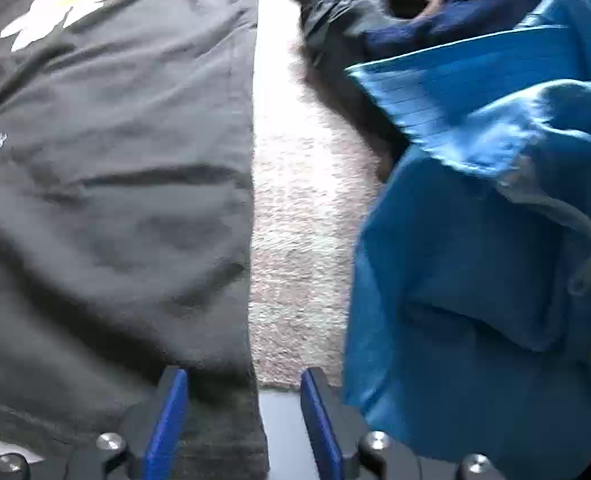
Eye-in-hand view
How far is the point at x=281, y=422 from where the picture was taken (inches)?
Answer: 6.5 inches
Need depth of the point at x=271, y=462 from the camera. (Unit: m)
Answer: 0.156 meters
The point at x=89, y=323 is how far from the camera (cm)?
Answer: 16.7 centimeters
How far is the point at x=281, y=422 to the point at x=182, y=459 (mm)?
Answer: 57 millimeters
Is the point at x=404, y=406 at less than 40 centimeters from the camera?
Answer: yes
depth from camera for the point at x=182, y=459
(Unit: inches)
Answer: 5.8 inches
